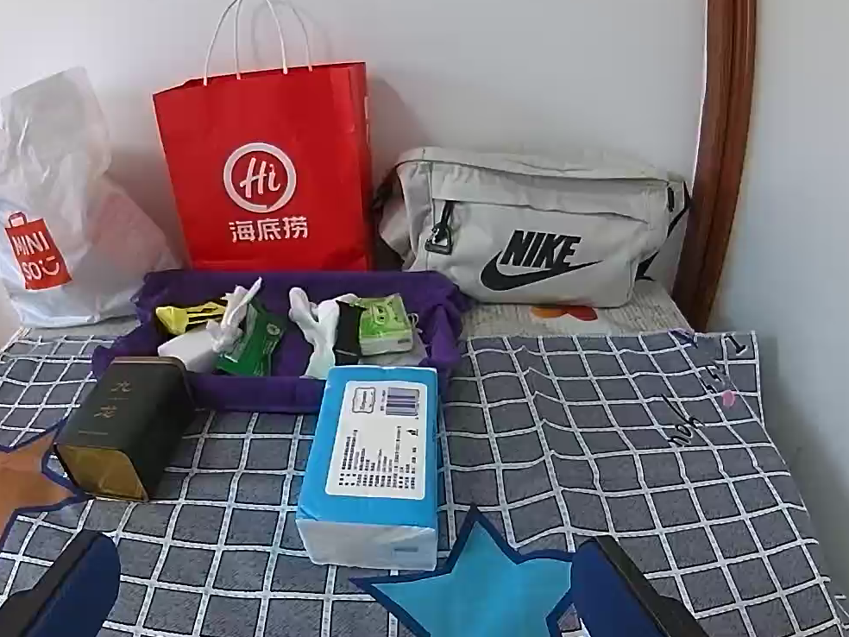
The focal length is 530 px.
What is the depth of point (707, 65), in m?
0.502
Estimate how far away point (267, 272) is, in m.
0.631
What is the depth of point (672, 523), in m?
0.345
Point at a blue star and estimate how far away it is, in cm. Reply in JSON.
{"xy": [481, 616], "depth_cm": 30.9}
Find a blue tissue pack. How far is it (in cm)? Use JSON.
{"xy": [371, 488], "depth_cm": 33.5}
